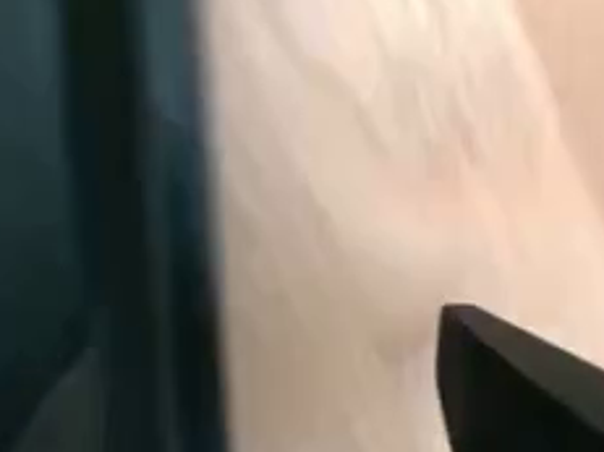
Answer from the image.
[request] I want the depth gap: how far behind point (519, 395) is point (163, 361)?
a: 4.9 cm
b: 7.3 cm
[reply] a: 4.9 cm
[request] Checking: how far is point (171, 257) from my camera right now?
a: 22.4 cm
b: 37.1 cm
c: 61.3 cm
d: 13.6 cm
[reply] d: 13.6 cm
[request] Depth reading at point (186, 16)?
a: 6.5 cm
b: 28.1 cm
c: 58.2 cm
d: 13.5 cm
[reply] d: 13.5 cm
